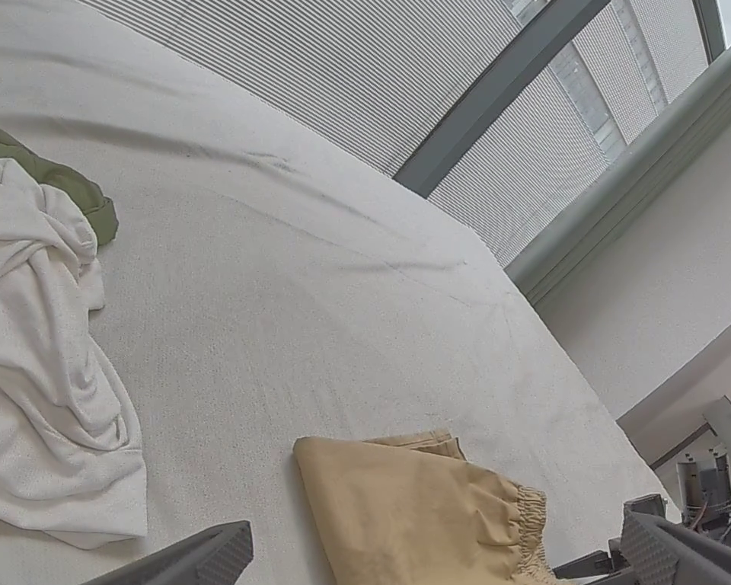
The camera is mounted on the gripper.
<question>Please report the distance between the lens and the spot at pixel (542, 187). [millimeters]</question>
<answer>approx. 1654 millimeters</answer>
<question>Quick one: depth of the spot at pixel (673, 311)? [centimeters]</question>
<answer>approx. 155.4 centimeters</answer>
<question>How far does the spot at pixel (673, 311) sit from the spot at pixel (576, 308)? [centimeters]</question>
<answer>approx. 50.2 centimeters</answer>
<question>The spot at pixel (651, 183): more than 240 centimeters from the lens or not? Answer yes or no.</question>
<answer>no</answer>
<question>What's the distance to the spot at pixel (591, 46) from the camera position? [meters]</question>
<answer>approx. 1.228 meters</answer>
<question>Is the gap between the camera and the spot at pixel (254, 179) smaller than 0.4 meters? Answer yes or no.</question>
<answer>no</answer>
